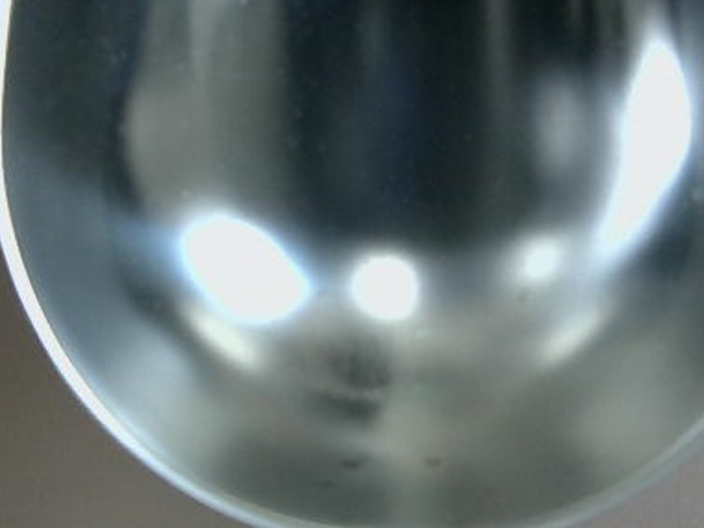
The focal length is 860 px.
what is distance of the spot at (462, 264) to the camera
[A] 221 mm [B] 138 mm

B

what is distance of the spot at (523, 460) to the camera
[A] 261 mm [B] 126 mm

B

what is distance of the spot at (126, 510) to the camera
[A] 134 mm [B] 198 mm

B

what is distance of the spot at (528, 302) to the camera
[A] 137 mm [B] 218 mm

A

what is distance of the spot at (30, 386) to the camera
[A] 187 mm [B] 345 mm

A

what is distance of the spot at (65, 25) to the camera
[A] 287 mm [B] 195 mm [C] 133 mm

C

